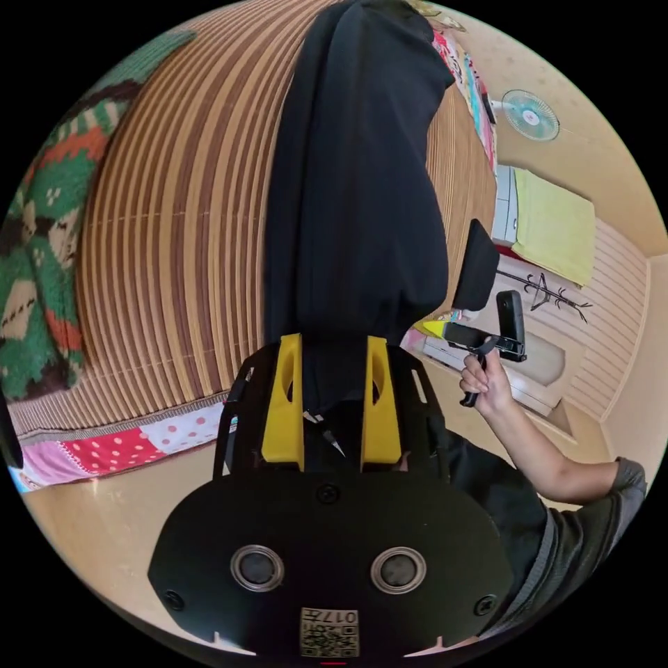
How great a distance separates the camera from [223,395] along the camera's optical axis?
21.3cm

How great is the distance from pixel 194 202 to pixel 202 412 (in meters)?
0.230

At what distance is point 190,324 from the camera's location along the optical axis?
16.4 centimetres

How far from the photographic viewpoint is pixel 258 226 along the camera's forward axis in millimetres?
177

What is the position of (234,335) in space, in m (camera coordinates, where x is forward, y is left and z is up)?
(0.203, 0.116, 0.007)

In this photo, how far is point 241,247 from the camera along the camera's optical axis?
0.174 m

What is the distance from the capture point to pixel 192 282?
15.2 cm

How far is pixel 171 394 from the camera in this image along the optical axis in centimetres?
16.8

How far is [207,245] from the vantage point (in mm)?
149

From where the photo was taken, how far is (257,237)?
182 mm

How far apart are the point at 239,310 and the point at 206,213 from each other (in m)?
0.107

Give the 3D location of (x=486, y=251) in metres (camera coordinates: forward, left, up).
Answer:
(0.770, -0.767, 0.461)

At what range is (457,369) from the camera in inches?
98.98

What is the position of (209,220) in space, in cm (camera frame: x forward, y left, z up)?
(14.0, 11.9, 11.3)

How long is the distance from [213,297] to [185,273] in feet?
0.127

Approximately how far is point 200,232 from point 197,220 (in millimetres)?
11

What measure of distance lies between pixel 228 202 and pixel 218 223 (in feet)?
0.077

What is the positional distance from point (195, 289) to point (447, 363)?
308.4 cm
